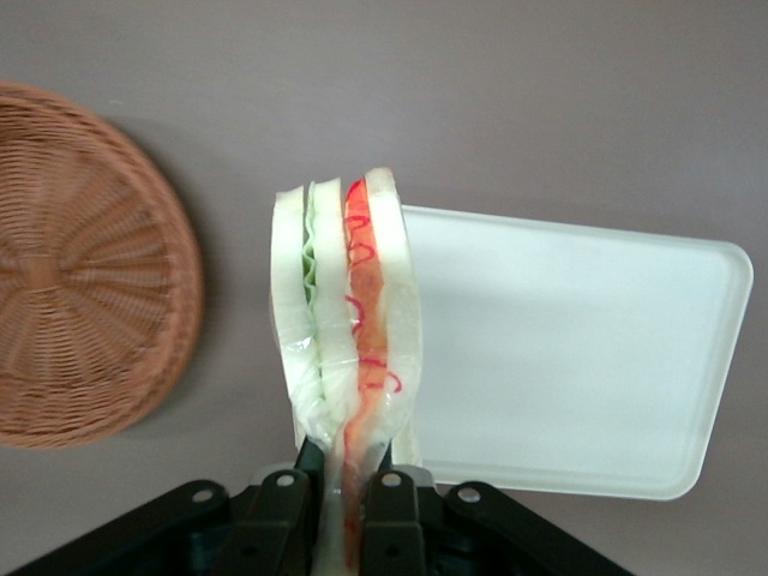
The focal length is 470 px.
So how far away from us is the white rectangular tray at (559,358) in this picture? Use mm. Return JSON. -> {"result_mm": 449}
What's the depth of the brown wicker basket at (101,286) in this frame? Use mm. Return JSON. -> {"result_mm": 408}
